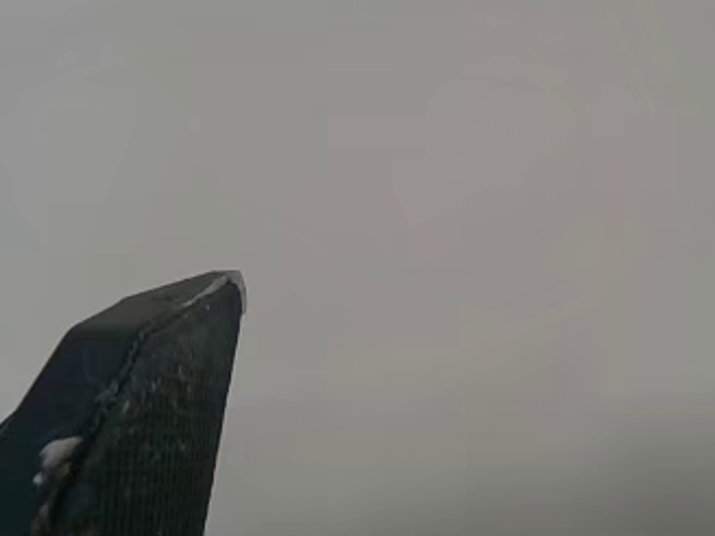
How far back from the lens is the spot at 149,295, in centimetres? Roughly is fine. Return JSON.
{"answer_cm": 10}
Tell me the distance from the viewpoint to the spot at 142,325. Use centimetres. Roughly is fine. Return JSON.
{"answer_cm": 8}
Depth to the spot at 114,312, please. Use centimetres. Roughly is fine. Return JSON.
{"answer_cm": 9}
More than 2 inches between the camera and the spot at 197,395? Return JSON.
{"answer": true}
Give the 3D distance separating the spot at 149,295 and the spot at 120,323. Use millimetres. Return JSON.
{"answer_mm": 16}
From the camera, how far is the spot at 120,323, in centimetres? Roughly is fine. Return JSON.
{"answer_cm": 8}
